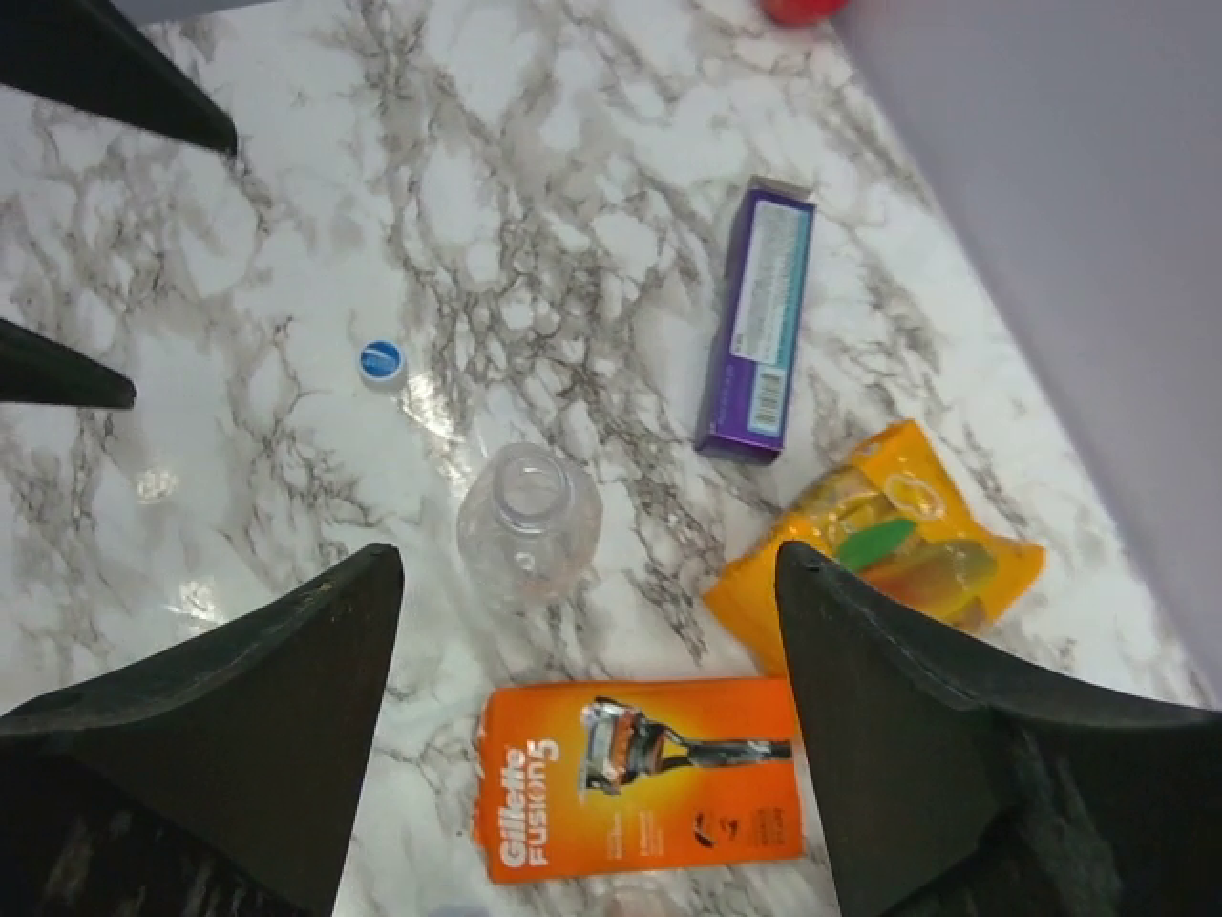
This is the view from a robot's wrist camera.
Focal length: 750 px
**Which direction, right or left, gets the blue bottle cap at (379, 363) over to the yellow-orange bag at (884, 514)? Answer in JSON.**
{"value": "right"}

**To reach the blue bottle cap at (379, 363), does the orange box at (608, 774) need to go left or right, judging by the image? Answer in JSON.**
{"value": "left"}

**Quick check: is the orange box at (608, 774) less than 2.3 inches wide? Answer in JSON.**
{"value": false}

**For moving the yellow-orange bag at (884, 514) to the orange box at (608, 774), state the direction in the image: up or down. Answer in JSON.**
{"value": "down"}

